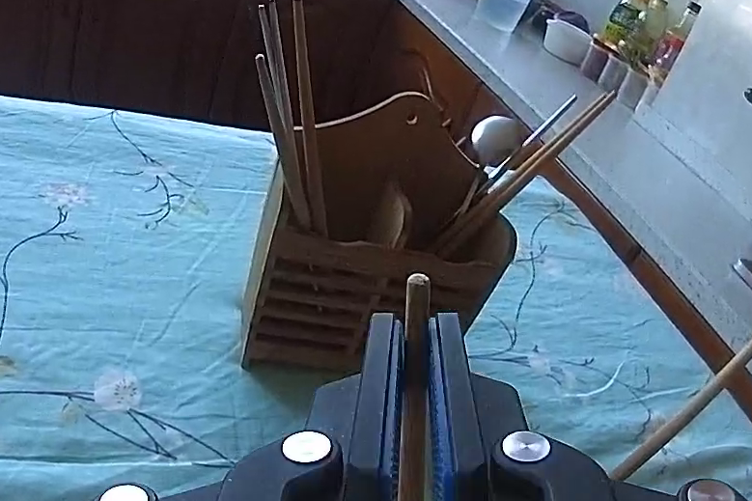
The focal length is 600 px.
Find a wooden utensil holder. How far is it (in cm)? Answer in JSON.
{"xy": [311, 293], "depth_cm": 35.8}
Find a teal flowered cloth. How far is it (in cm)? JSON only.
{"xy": [21, 328], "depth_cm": 32.0}
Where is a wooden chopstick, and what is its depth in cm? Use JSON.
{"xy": [311, 153], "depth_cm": 32.0}
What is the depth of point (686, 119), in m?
1.053
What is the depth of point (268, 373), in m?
0.386
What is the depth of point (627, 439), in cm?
44.7
